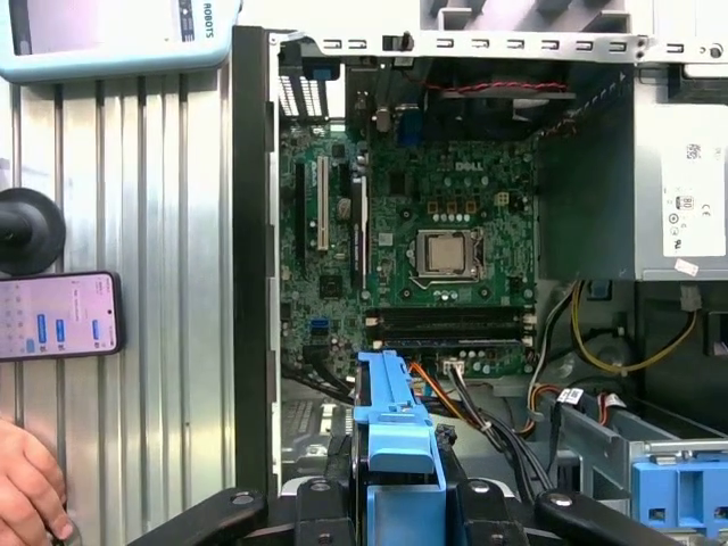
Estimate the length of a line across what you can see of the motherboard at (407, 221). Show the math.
Real size ≈ 19.7 cm
Endpoints: (406, 354), (408, 146)
Size in the image = √((408 - 406)² + (354 - 146)²) = 208 px
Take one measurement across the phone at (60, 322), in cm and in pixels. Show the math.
Real size ≈ 7.8 cm
Endpoints: (58, 275), (62, 358)
Size in the image = √((62 - 58)² + (358 - 275)²) = 83 px
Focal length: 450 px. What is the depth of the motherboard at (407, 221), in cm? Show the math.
Depth = focal length × real size / size in the image = 450 × 19.7 / 208 = 42.6 cm
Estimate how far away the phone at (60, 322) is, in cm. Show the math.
Depth = focal length × real size / size in the image = 450 × 7.8 / 83 = 42.3 cm
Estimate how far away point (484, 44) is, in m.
0.274
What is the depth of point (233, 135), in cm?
26.6
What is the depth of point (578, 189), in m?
0.368
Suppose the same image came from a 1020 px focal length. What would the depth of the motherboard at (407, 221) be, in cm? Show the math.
Depth = focal length × real size / size in the image = 1020 × 19.7 / 208 = 96.6 cm
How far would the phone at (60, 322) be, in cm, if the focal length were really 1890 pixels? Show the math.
Depth = focal length × real size / size in the image = 1890 × 7.8 / 83 = 177.6 cm
